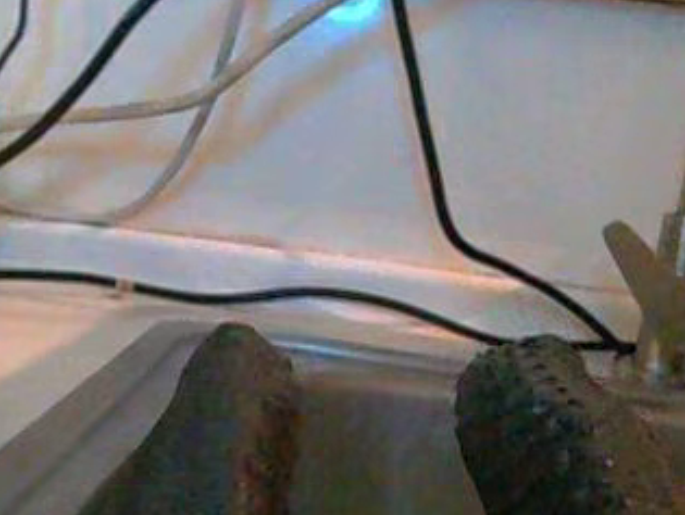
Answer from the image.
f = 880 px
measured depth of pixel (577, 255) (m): 0.507
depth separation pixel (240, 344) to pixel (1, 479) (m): 0.153
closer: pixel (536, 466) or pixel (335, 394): pixel (536, 466)
